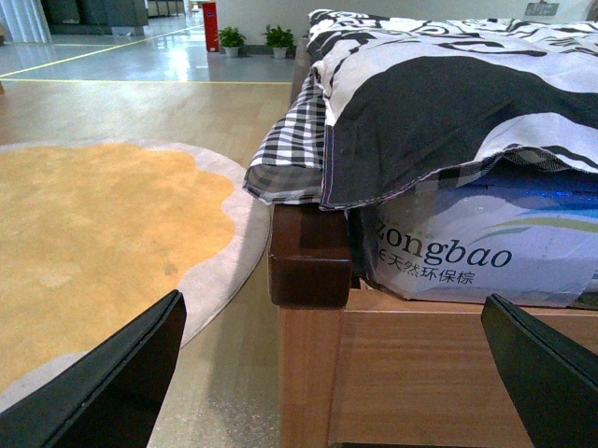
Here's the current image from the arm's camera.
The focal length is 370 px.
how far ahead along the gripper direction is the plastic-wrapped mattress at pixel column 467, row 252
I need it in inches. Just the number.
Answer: 4.4
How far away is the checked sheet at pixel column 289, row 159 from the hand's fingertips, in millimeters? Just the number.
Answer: 189
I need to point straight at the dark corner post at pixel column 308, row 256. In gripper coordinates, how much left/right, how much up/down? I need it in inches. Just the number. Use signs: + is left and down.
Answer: 0.1, 2.1
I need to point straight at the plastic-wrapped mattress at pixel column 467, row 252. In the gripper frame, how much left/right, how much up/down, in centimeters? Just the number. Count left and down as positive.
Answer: -9.4, 5.6
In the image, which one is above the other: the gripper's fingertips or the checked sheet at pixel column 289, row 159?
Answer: the checked sheet at pixel column 289, row 159
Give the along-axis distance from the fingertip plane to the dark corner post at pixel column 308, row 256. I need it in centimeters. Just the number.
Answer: 10.5
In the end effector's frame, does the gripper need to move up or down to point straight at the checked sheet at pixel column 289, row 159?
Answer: down
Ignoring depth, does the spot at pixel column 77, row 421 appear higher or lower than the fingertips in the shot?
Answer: lower
